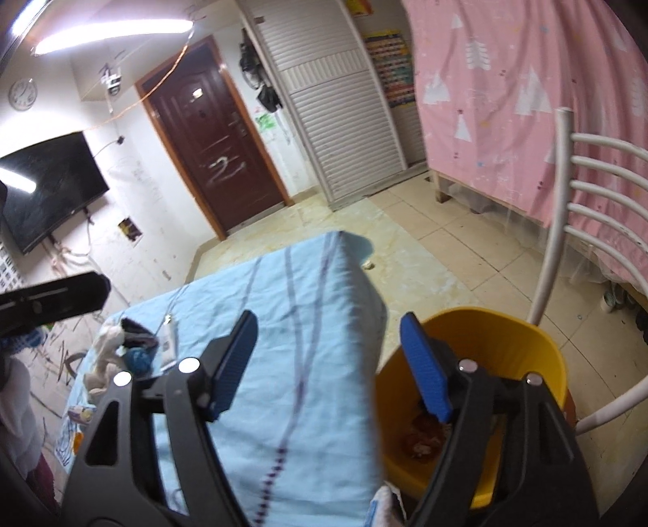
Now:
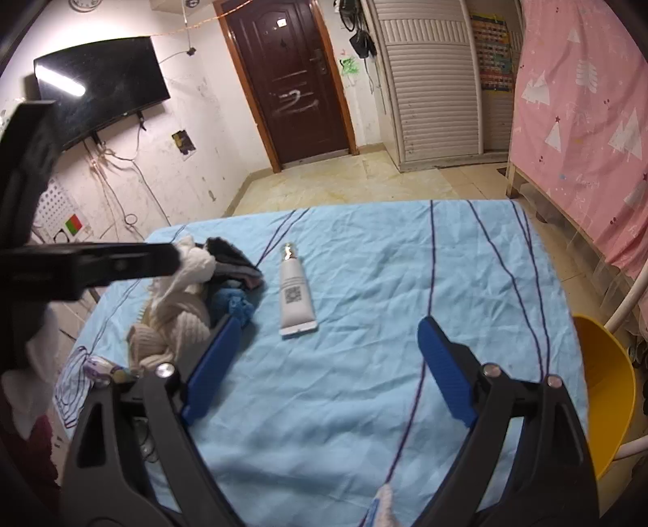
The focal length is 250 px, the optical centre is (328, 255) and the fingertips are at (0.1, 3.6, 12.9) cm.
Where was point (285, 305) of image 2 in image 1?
[162, 353]
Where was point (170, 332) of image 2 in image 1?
[104, 375]
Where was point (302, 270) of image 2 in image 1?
[175, 330]
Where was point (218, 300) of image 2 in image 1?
[127, 355]
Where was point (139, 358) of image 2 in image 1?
[89, 390]
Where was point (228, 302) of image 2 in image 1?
[132, 356]
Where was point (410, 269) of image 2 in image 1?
[227, 317]
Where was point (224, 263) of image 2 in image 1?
[130, 333]
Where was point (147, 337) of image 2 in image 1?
[92, 378]
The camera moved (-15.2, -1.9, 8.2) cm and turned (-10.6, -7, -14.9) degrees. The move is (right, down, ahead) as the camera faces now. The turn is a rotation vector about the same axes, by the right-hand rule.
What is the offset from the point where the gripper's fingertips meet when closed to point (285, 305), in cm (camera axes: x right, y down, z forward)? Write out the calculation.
In image 1: (162, 353)
Lens distortion: too large to triangulate
Depth by eye ≈ 18.8 cm
Right of the camera = (x − centre x) × depth ÷ focal length = (285 − 328) × 18.8 ÷ 250 = -3.2 cm
Down from the camera = (y − centre y) × depth ÷ focal length = (305 − 255) × 18.8 ÷ 250 = 3.8 cm
From the fingertips = (right, down, depth) − fingertips = (-3.2, 3.8, 18.8) − (0.1, 3.6, 12.9) = (-3.3, 0.2, 5.9) cm
Is that point where the fingertips would close? no
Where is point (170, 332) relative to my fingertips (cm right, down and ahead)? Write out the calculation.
In image 1: (104, 375)
Lens distortion: too large to triangulate
Depth by eye ≈ 14.2 cm
Right of the camera ≈ -11.0 cm
Down from the camera ≈ 5.4 cm
From the fingertips = (right, down, depth) − fingertips = (-11.0, 5.4, 14.2) − (0.1, 3.6, 12.9) = (-11.1, 1.8, 1.3) cm
Is that point where the fingertips would close? no
